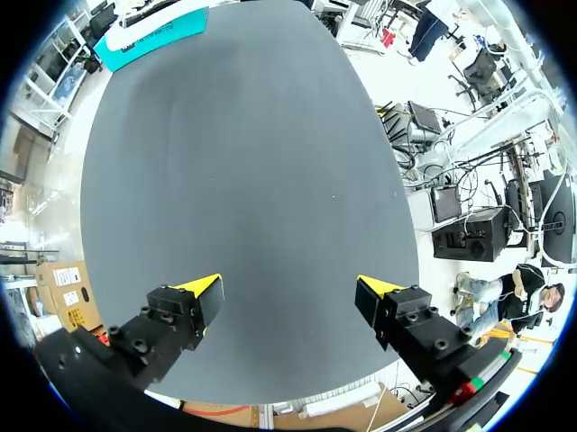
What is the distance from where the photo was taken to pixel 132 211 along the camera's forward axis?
252 millimetres

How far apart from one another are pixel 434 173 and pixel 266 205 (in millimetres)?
1162

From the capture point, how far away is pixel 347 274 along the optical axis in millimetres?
282

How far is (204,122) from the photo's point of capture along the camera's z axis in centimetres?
28.3

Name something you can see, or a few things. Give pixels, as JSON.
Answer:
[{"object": "shoebox", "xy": [153, 31]}]

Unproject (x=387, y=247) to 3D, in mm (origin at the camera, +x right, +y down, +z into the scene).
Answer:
(167, 63, 295)

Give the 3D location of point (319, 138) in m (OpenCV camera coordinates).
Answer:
(0.049, -0.124, 0.302)

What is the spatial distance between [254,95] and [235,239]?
25.6cm

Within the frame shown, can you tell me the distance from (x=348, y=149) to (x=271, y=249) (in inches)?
8.20

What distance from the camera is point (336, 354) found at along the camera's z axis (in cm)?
26.4

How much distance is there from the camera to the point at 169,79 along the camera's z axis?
0.939 feet

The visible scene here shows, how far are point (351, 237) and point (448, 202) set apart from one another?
3.101 feet

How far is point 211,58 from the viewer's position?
0.989 ft

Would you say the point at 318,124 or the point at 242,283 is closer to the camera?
the point at 242,283

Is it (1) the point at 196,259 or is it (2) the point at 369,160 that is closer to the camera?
(1) the point at 196,259

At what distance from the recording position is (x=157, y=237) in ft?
0.835

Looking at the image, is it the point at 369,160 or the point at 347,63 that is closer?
the point at 369,160

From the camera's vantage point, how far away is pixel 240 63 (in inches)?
12.04
